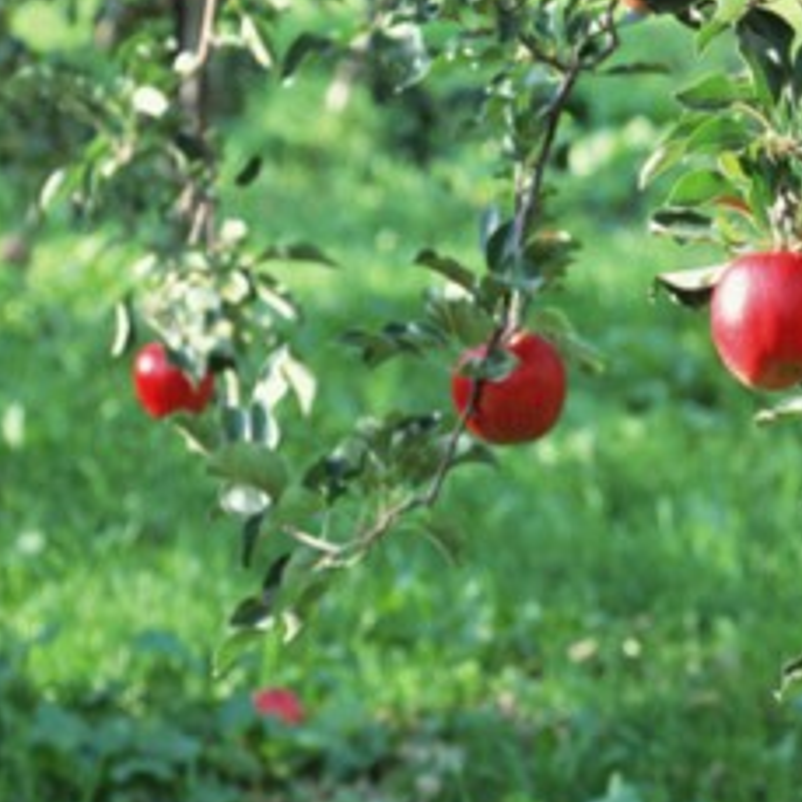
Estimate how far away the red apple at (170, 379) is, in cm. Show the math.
Endpoints: (131, 379), (213, 379)
Actual size ≈ 8.7 cm
Size in the image = 213 - 131 = 82 px
Focal length ≈ 2560 px
Distance = focal length * actual size / size in the image = 2560 * 8.7 / 82 = 271.6 cm
